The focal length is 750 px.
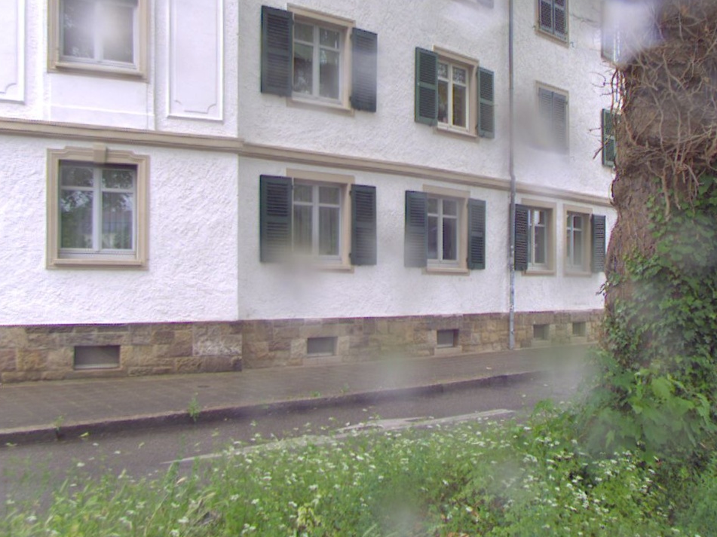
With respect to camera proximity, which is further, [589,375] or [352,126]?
[352,126]

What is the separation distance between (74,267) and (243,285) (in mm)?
2832

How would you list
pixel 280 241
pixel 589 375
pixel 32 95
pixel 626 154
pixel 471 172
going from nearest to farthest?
pixel 589 375
pixel 626 154
pixel 32 95
pixel 280 241
pixel 471 172

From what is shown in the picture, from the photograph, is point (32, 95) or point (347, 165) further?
point (347, 165)

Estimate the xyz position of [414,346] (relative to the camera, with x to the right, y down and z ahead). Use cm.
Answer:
(117, 157, 1541)

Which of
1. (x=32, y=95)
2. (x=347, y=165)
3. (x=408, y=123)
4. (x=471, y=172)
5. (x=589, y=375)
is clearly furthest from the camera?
(x=471, y=172)

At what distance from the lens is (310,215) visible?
14.7 m

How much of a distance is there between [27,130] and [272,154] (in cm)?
403

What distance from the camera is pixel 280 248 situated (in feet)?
44.6

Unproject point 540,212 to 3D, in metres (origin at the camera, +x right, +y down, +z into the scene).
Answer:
(4.76, -1.42, 19.45)

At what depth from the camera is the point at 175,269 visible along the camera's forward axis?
12.5 m

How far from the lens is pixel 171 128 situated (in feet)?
41.0

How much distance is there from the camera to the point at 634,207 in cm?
497

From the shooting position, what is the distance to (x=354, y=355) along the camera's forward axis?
14.4m

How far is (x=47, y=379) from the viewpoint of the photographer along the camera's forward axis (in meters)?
11.5

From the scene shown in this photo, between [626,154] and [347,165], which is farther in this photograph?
[347,165]

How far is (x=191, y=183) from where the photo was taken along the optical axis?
12604mm

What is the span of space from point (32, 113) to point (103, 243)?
2224 mm

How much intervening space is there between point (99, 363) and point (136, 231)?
2133 millimetres

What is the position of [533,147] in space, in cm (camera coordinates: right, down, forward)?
(432, -285, 1834)

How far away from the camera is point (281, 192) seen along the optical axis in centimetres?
1361

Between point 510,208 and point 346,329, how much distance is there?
18.7 feet

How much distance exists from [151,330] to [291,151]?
13.1ft
